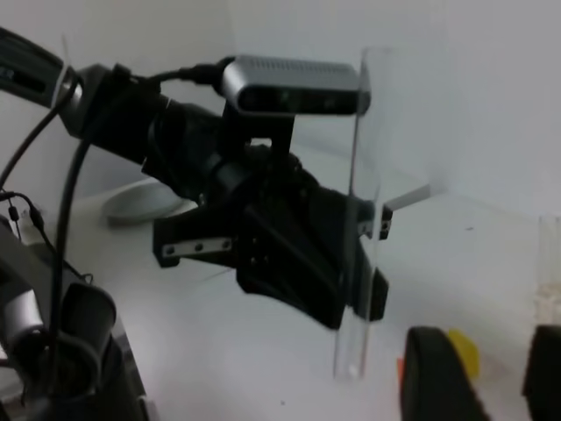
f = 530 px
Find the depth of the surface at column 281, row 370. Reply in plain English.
The z-distance from the camera to the surface at column 281, row 370 is 562 mm.
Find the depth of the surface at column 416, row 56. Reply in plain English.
The z-distance from the camera to the surface at column 416, row 56 is 781 mm.
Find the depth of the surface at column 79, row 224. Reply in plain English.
The z-distance from the camera to the surface at column 79, row 224 is 1029 mm.
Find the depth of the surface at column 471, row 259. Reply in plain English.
The z-distance from the camera to the surface at column 471, row 259 is 691 mm.
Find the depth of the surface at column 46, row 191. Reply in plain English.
The z-distance from the camera to the surface at column 46, row 191 is 1138 mm.
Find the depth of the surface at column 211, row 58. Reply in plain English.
The z-distance from the camera to the surface at column 211, row 58 is 1133 mm.
